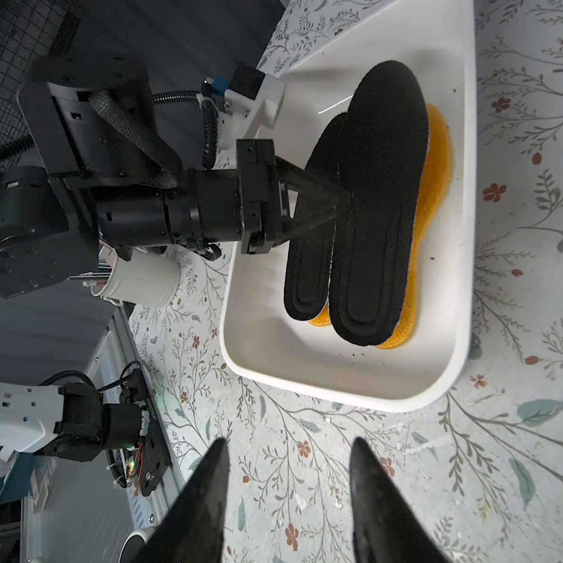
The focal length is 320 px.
[request] Along the gripper's pointing direction, would the black insole at (385, 127) lie beyond a 0.2 meters advance?
[reply] yes
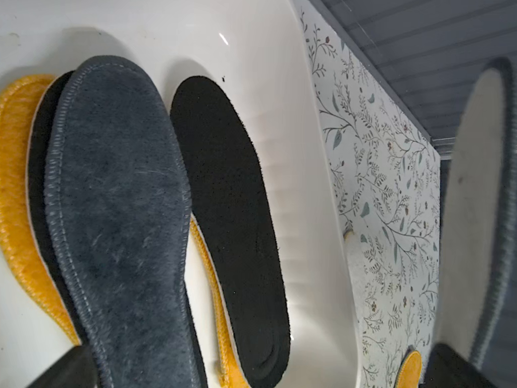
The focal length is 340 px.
[request] Along the gripper's pointing direction, would the orange-yellow insole at (15, 106) lie beyond a 0.2 meters advance?
[reply] no
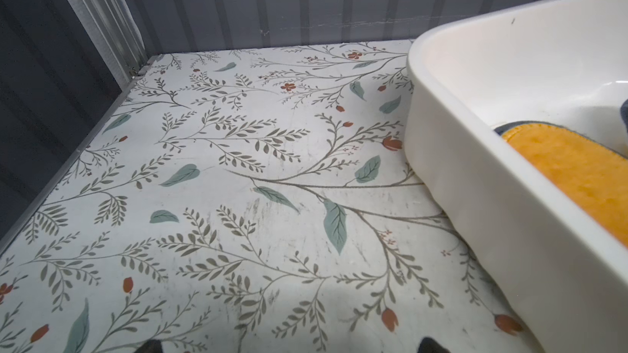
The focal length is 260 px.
[request] Along the gripper's pointing direction, would the orange-yellow insole at (546, 142) lie beyond a 0.05 meters advance?
[reply] yes
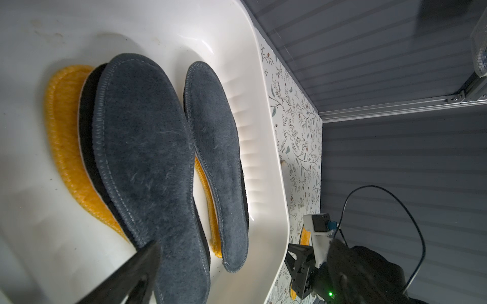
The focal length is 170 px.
[request] Along the gripper's pointing direction, would the orange-yellow insole at (61, 99) lie beyond a 0.08 meters advance?
[reply] no
